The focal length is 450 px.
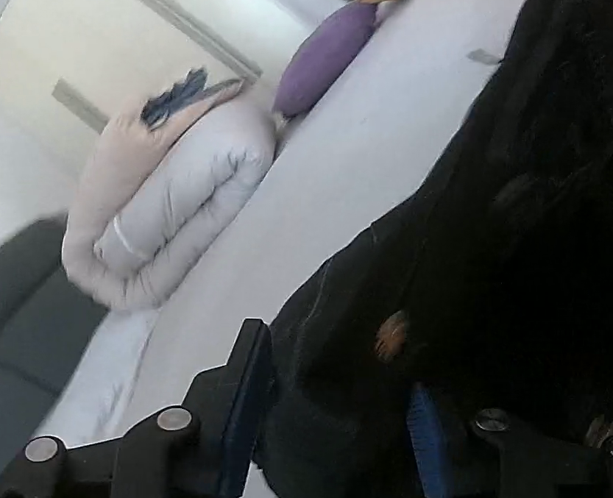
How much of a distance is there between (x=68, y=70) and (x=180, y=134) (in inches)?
88.37

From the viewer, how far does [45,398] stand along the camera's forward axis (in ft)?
4.34

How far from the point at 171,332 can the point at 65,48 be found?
2691mm

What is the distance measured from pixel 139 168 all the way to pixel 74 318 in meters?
1.01

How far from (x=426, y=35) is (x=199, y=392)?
696mm

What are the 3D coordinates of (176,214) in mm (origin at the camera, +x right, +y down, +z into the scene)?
(-329, -85, 1119)

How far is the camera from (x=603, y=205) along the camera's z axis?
0.12m

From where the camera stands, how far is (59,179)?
109.94 inches

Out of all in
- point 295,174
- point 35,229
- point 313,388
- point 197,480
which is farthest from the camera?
point 35,229

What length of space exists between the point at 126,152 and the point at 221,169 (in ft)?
0.81

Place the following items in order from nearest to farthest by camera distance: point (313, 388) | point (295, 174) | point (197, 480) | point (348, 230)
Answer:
1. point (197, 480)
2. point (313, 388)
3. point (348, 230)
4. point (295, 174)

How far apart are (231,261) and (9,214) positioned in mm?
2100

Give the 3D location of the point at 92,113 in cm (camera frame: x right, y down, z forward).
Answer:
(-150.4, -91.7, 283.8)

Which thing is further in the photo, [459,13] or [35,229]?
[35,229]

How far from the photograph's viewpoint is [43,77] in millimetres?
2710

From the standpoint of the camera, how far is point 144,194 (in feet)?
3.65

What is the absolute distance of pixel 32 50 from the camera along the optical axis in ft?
8.59

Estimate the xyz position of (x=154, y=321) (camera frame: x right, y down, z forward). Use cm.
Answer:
(-44.3, 21.3, 127.6)

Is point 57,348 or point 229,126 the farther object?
point 57,348

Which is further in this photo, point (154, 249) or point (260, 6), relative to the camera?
point (260, 6)

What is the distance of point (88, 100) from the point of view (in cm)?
279.6

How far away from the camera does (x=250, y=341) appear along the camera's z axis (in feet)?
0.35

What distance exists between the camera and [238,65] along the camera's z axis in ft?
9.11
